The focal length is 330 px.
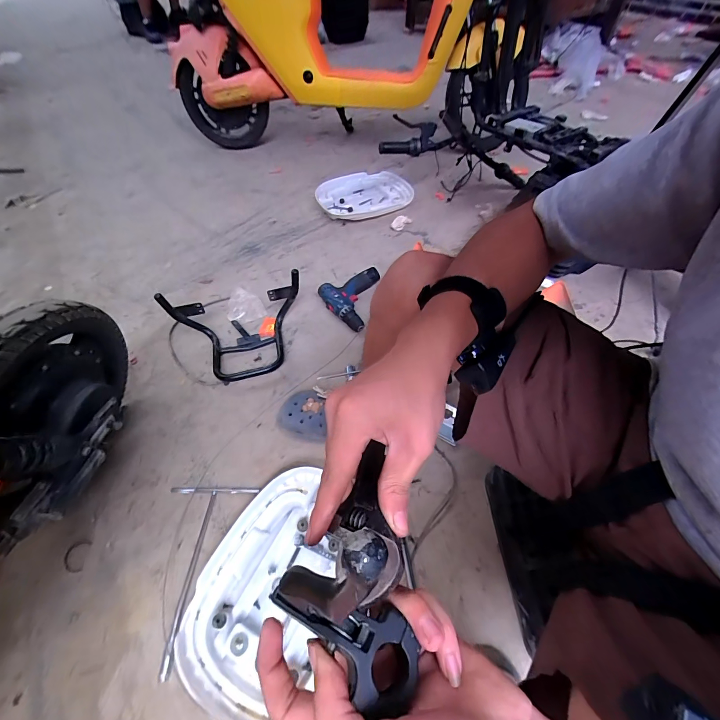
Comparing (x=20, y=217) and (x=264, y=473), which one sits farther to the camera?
(x=20, y=217)

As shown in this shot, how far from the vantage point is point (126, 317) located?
3.126 ft

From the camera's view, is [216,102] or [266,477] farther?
[216,102]

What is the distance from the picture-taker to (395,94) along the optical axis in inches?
54.98

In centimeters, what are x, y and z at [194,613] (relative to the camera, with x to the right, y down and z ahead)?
(-26.8, 41.0, 54.0)

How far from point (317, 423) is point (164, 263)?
82.1 centimetres

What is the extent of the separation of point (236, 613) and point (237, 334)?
622 millimetres

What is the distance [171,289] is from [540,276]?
3.429 feet

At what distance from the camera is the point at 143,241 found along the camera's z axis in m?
1.132

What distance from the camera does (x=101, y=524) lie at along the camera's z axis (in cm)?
64.0

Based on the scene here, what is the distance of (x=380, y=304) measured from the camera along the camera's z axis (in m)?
0.420

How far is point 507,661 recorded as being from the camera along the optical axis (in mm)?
513

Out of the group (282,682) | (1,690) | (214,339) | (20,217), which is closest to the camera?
(282,682)

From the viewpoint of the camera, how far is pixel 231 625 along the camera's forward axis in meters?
0.532

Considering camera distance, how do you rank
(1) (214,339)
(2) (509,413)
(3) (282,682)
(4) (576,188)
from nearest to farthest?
(3) (282,682)
(4) (576,188)
(2) (509,413)
(1) (214,339)

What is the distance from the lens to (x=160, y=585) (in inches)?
22.79

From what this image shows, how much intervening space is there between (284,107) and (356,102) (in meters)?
0.594

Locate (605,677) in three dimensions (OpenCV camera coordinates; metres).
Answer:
(0.202, 0.261, 0.274)

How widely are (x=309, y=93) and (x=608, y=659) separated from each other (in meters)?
1.869

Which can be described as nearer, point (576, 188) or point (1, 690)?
point (576, 188)

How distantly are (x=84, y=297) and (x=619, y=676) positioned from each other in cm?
137.5

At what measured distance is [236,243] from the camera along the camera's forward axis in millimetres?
1148

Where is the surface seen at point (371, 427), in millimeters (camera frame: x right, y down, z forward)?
(7, 42, 208)
